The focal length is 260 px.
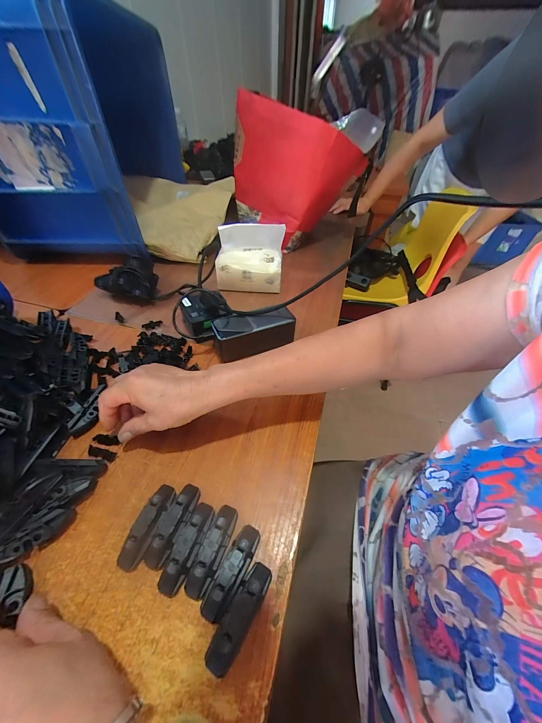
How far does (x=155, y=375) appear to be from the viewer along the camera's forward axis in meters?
0.285

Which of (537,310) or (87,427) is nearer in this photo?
(537,310)

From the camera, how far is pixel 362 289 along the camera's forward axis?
0.951 metres

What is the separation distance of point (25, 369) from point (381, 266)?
1.094 m

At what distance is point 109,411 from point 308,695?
1.153 ft

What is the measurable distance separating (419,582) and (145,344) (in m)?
0.446

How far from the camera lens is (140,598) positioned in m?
0.229

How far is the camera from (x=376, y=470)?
41.0cm

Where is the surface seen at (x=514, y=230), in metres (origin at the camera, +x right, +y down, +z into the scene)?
(1.900, -1.021, 2.046)

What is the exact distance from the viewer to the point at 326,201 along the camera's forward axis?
672 millimetres

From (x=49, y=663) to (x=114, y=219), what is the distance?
0.664 meters

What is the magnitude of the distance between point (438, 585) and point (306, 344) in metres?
0.230

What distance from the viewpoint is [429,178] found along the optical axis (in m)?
1.128

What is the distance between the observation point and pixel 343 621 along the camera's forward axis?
0.303 metres

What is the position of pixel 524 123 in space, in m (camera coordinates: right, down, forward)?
(0.731, -0.687, 0.758)

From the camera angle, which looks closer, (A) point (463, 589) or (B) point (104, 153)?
(A) point (463, 589)

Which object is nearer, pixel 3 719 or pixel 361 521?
pixel 3 719

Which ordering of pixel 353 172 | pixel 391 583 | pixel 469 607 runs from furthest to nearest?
pixel 353 172, pixel 391 583, pixel 469 607

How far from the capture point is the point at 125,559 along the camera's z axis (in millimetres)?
241

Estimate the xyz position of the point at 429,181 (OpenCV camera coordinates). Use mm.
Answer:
(682, -774, 1130)

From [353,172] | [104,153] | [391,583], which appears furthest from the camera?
[353,172]

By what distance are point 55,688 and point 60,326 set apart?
46.0cm

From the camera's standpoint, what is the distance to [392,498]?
35.7 cm
